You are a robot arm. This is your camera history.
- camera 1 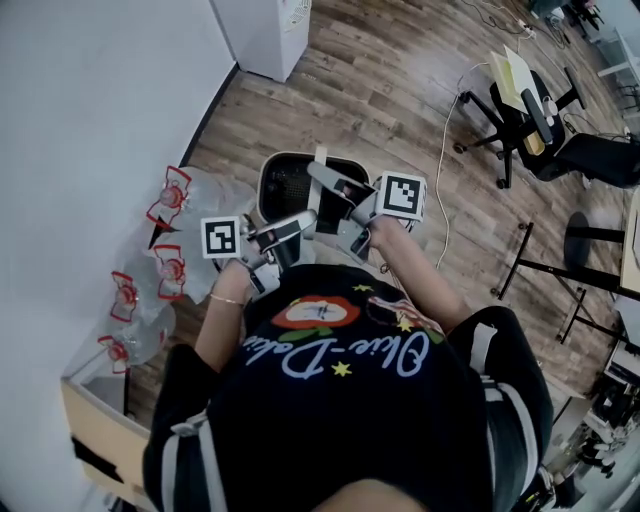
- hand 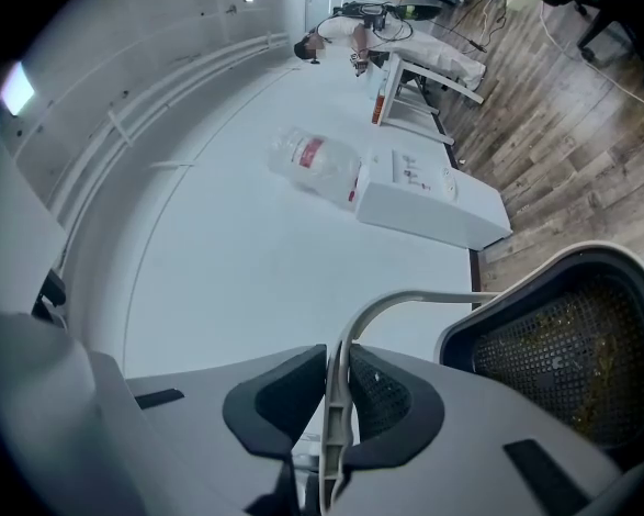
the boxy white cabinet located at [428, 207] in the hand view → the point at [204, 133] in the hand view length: 185.8cm
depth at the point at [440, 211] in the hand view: 61.9cm
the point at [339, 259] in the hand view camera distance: 77.9cm
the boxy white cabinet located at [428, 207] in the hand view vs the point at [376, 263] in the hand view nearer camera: The boxy white cabinet located at [428, 207] in the hand view
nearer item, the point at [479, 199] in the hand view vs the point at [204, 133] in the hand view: The point at [479, 199] in the hand view
